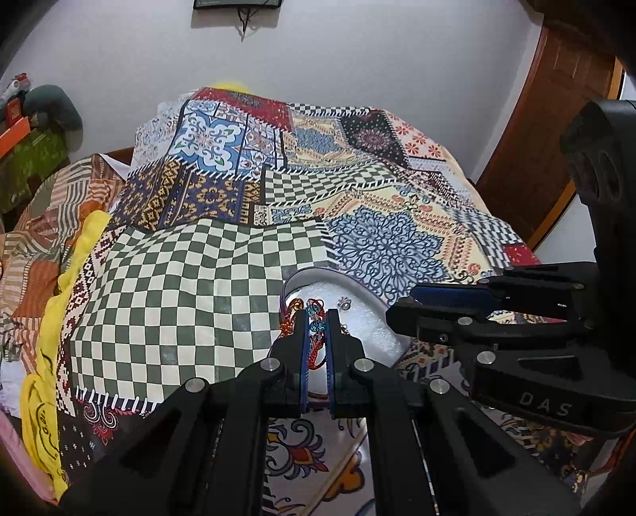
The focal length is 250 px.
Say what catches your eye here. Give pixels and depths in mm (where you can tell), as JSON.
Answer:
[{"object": "small silver earring", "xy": [344, 304], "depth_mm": 178}, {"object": "wooden door", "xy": [557, 119]}, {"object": "yellow cloth", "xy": [68, 286]}]

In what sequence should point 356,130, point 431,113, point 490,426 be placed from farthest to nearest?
point 431,113 > point 356,130 > point 490,426

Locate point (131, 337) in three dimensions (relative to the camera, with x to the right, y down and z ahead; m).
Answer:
(-0.144, 0.063, 0.139)

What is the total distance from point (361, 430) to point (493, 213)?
2151 millimetres

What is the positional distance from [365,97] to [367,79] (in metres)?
0.119

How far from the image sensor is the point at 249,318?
0.595ft

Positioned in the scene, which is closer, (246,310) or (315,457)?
(315,457)

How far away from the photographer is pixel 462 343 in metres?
0.081

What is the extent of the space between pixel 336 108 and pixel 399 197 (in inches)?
18.94

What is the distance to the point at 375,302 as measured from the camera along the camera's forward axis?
0.176 m

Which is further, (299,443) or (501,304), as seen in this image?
(299,443)

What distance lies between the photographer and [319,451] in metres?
0.124

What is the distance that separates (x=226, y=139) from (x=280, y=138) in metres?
0.128

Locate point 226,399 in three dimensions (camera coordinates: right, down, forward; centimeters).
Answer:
(-2.9, 4.6, 6.4)

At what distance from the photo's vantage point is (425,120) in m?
1.362

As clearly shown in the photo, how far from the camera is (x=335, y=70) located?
3.321ft

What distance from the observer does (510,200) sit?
4.809 ft

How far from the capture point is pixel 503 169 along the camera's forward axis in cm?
149.6
